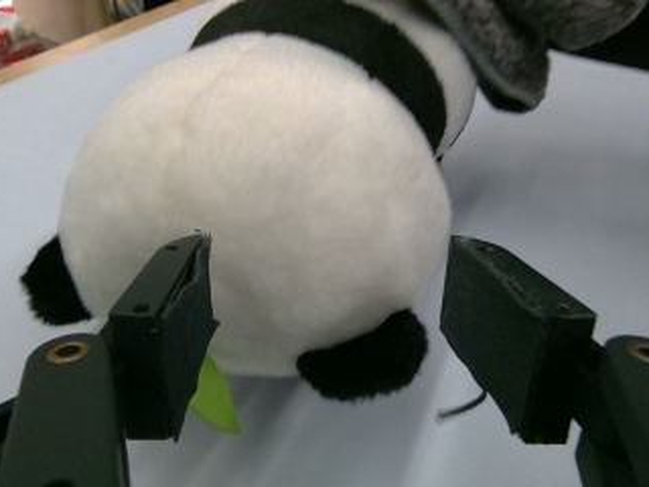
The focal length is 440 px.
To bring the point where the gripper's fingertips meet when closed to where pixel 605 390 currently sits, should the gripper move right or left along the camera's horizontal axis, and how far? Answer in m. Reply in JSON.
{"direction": "right", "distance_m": 0.037}

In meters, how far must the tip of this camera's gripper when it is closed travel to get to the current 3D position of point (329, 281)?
0.017

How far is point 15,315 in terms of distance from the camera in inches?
7.32

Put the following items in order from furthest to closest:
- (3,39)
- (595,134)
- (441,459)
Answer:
(3,39) → (595,134) → (441,459)

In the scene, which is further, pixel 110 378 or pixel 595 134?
pixel 595 134

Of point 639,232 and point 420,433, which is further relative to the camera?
point 639,232

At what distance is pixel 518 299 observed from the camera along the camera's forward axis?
0.076 m

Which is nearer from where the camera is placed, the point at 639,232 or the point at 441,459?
the point at 441,459

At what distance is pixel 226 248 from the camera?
0.415 ft

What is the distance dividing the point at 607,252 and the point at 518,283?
0.227 m

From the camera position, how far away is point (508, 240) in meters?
0.264

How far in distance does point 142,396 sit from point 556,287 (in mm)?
72

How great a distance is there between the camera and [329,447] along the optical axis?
0.167 m

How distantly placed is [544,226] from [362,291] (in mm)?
189

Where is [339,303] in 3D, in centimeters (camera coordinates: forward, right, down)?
(13.3, 0.4, 1.8)

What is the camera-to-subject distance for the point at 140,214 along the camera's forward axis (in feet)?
0.413

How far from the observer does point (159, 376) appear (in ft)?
0.223

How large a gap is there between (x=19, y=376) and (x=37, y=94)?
0.791 ft

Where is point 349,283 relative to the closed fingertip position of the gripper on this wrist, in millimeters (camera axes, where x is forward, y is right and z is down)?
(18, 7, 4)

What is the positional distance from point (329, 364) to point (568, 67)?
1.473ft

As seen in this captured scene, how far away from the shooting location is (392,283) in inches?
5.40

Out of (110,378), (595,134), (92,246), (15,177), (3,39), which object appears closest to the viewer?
(110,378)

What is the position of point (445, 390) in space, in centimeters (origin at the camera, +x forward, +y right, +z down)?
(19.1, 5.1, 6.3)

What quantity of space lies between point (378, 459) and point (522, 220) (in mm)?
177

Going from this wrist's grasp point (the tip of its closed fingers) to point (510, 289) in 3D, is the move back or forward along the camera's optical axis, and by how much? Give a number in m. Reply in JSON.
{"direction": "back", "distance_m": 0.035}

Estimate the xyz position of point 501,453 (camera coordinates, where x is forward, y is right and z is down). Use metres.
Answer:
(0.176, 0.069, 0.082)

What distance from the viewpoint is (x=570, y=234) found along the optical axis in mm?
274
